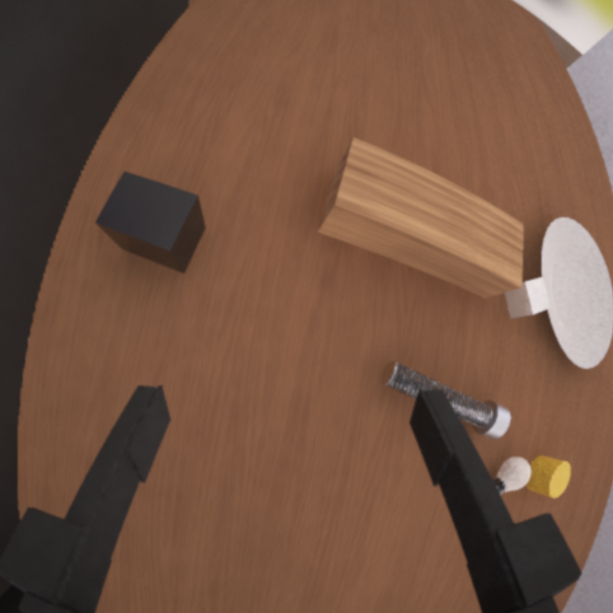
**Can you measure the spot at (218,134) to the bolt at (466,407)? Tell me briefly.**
Close to 0.246 metres.

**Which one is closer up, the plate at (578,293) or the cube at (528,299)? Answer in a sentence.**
The cube is closer.

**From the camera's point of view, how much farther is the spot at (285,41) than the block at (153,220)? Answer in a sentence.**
I'd say 0.087 metres.

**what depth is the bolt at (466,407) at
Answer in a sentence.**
It's 0.184 metres away.

